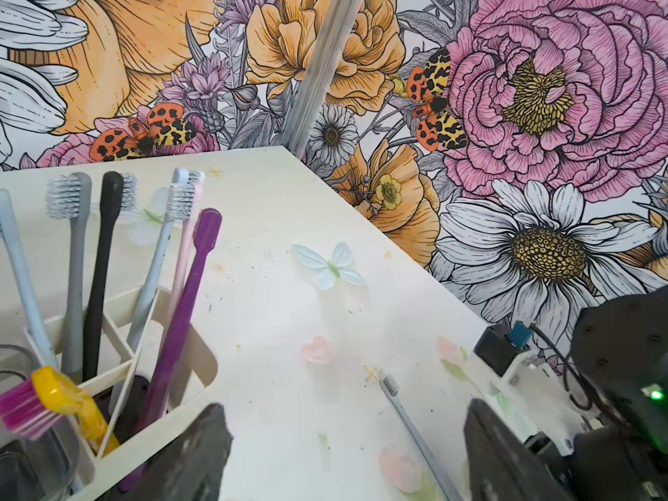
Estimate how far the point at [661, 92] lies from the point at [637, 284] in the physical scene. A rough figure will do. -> About 10 in apart.
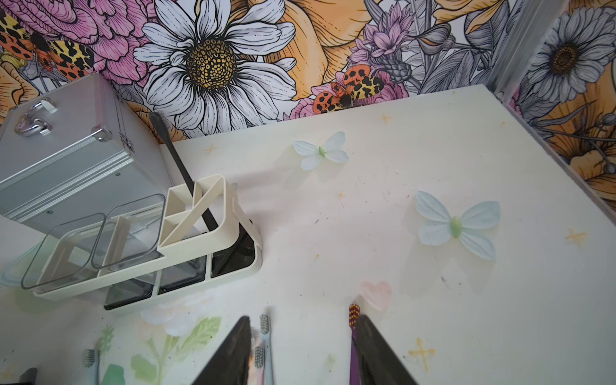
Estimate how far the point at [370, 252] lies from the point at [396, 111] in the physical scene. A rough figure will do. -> About 12 in apart.
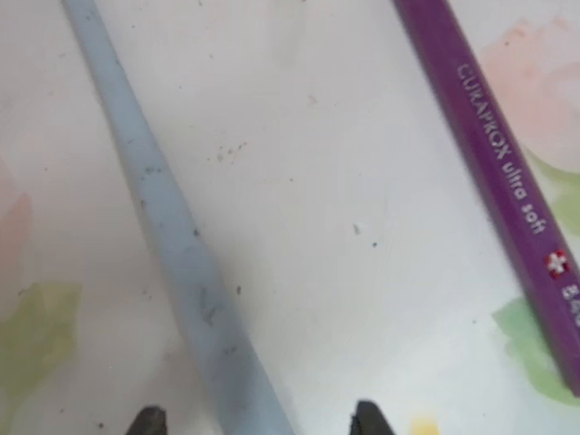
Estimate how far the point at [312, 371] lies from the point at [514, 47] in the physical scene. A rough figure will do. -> About 4 in apart.
